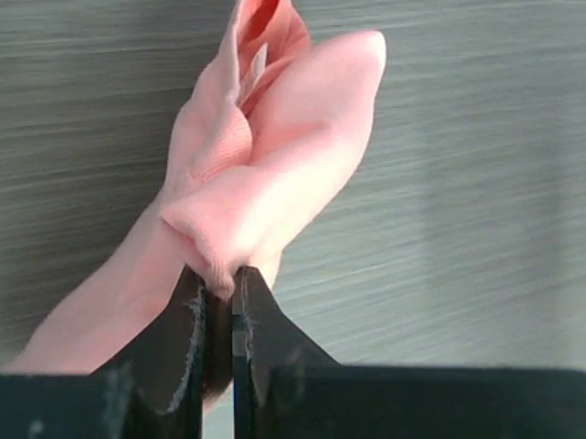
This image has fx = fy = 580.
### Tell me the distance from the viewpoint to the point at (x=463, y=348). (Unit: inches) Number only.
18.0

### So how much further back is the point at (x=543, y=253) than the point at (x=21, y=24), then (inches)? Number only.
7.7

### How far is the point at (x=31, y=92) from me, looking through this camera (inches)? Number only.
11.4

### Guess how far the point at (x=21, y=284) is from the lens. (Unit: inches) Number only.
12.0

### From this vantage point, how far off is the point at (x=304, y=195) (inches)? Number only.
6.3

